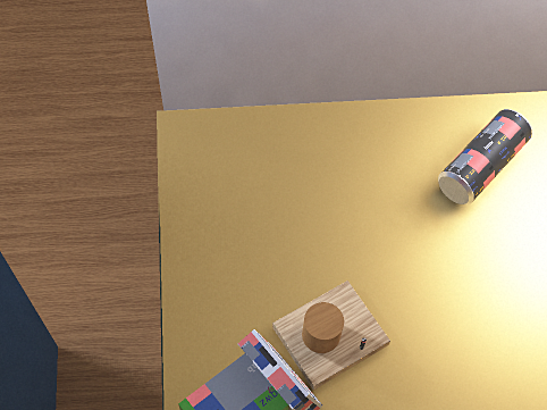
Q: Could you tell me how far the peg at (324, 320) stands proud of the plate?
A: approx. 4.6cm
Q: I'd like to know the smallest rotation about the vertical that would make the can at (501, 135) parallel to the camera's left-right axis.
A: approx. 48 degrees
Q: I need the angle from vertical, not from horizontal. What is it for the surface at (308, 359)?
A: approx. 90 degrees
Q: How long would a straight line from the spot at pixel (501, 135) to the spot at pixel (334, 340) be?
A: approx. 34.5cm
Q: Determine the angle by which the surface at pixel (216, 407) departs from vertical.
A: approx. 90 degrees
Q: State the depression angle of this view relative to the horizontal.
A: approx. 61 degrees
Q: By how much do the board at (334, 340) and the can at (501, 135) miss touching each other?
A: approx. 17.7cm
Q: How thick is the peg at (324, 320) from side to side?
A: approx. 4.4cm
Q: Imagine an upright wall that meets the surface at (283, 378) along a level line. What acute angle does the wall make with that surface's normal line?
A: approx. 15 degrees
